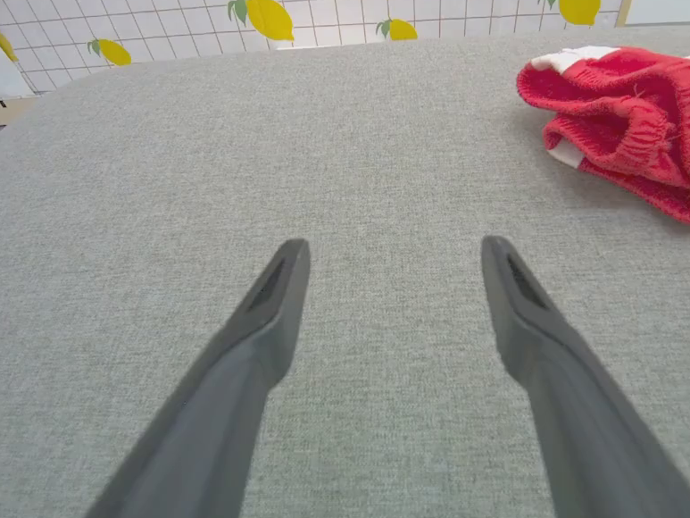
How far does the camera sit from the point at (20,146)? Don't use digits.
Answer: Thirteen inches.
Does the point at (216,65) or the point at (57,63) sit farther from the camera?
Answer: The point at (57,63).
Depth to the point at (3,405), please. Don't use digits.
Answer: Seven inches.
What is the depth value of the point at (541,170)? Don't use digits.
Answer: Nine inches.
What's the camera depth reading for the point at (390,384)? Don't use digits.
Answer: Seven inches.
How much distance separates the camera from the point at (256,489)? Don't use digits.
Answer: Six inches.
